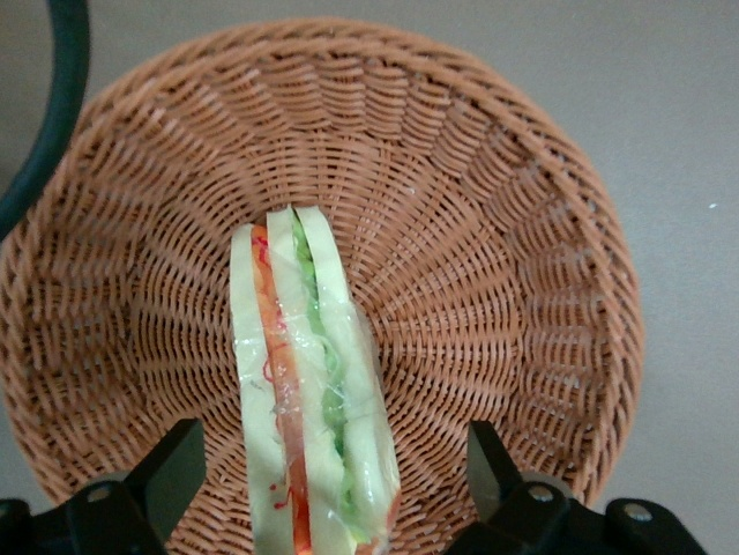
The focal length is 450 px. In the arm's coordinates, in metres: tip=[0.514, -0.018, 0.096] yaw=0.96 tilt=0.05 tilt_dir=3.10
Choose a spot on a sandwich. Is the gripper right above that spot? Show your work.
Sandwich: pixel (321, 465)
Going straight down, the gripper lands at: (339, 427)
Offset right in the image: about -0.005 m
Offset up in the image: about -0.005 m
Image right, in the arm's axes = (cos(yaw), sin(yaw)) = (cos(0.96), sin(0.96)) = (0.574, 0.819)
Image up, in the arm's axes = (-sin(yaw), cos(yaw)) = (-0.819, 0.574)
Move = offset right * image right + offset up * image up = -0.005 * (0.574, 0.819) + (-0.005) * (-0.819, 0.574) = (0.001, -0.007) m
New position = tip + move = (0.514, -0.018) + (0.001, -0.007) = (0.515, -0.025) m
Distance to move = sqrt(0.001^2 + (-0.007)^2) = 0.007 m
Lined up (within 0.02 m)? 0.007 < 0.02, so yes
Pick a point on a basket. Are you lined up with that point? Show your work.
Basket: pixel (478, 231)
Going straight down, the gripper lands at: (339, 427)
Offset right in the image: about 0.065 m
Offset up in the image: about 0.070 m
Image right, in the arm's axes = (cos(yaw), sin(yaw)) = (cos(0.96), sin(0.96)) = (0.574, 0.819)
Image up, in the arm's axes = (-sin(yaw), cos(yaw)) = (-0.819, 0.574)
Move = offset right * image right + offset up * image up = 0.065 * (0.574, 0.819) + 0.070 * (-0.819, 0.574) = (-0.020, 0.093) m
New position = tip + move = (0.514, -0.018) + (-0.020, 0.093) = (0.494, 0.075) m
Distance to move = sqrt((-0.020)^2 + 0.093^2) = 0.095 m
Lined up (within 0.02 m)? 0.095 >= 0.02, so no
